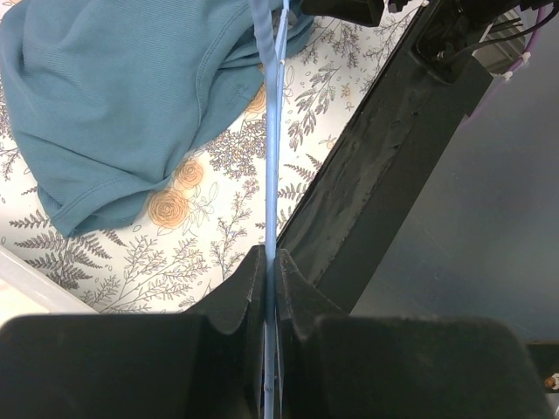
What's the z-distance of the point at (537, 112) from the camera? 460 millimeters
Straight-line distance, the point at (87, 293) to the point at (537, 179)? 575 millimeters
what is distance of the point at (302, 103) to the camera 375 millimeters
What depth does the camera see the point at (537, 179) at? 466 millimeters
